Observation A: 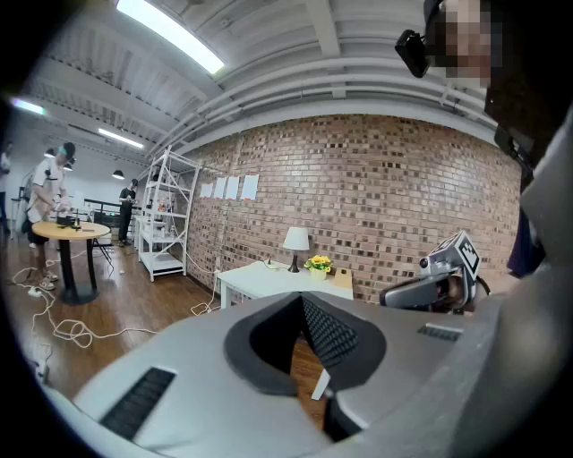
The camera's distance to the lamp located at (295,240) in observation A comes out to 1.01m.
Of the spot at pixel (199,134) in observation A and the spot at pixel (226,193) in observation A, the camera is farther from the spot at pixel (199,134) in observation A.
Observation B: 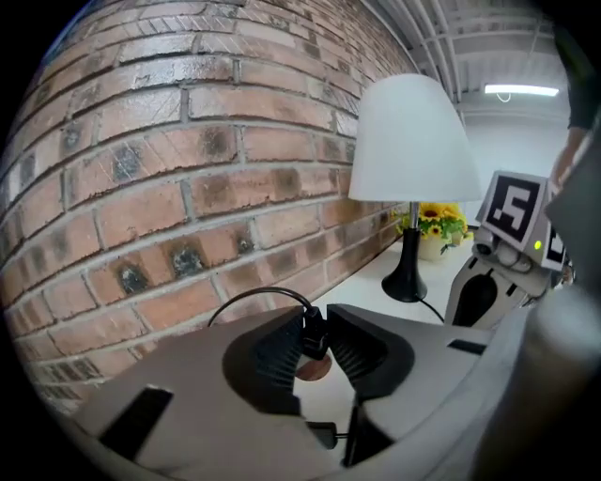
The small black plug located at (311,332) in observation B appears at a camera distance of 0.10m.
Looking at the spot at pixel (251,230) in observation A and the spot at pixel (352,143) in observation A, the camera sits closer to the spot at pixel (352,143) in observation A.
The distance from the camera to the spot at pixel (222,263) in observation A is 1.53m.
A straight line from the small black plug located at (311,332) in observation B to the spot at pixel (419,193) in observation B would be 0.16m long.
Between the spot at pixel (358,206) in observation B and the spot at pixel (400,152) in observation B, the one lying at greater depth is the spot at pixel (358,206) in observation B.
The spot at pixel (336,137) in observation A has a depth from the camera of 1.16m.
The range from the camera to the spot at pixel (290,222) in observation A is 1.25m.
